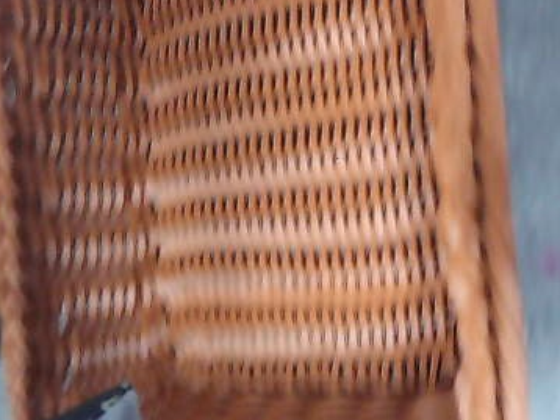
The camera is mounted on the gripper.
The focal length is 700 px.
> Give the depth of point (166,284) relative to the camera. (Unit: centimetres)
Depth: 30.9 centimetres.
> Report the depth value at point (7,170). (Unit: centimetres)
Roughly 27.3 centimetres.
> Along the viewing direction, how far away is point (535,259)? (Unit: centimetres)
It's 23.7 centimetres away.
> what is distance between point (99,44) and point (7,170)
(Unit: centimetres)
About 6.5 centimetres.
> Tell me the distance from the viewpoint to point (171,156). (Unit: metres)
The camera is 0.308 metres from point (171,156).
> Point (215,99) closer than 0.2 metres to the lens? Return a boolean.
False
